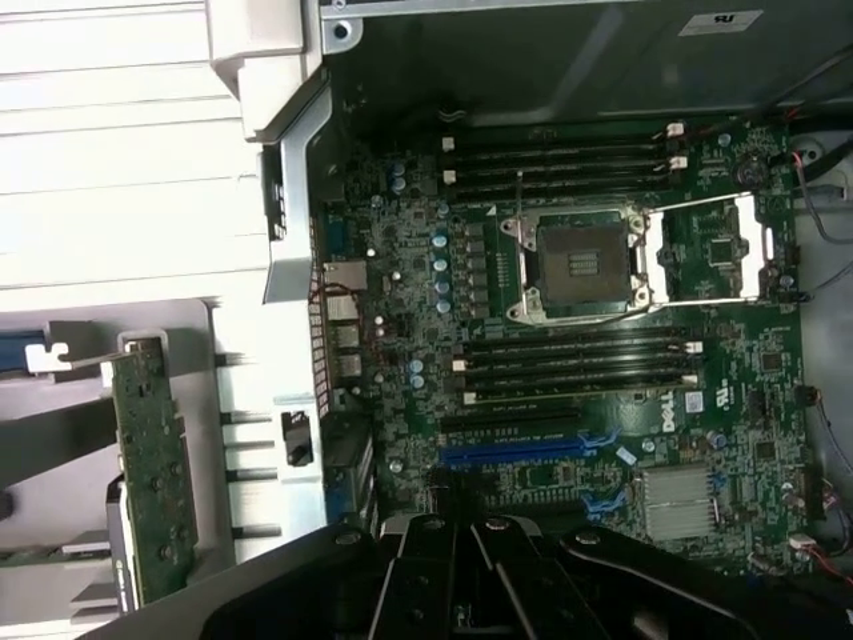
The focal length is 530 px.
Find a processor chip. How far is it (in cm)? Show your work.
Position in the image: (584, 267)
Edges: (540, 266), (628, 261)
Size in pixels = √((628 - 540)² + (266 - 261)²) = 88 px
Real size ≈ 5.7 cm
Distance = focal length · real size / size in pixels = 530 · 5.7 / 88 = 34.3 cm
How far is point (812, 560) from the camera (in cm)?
34.4
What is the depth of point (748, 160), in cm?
33.5
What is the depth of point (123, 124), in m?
0.35
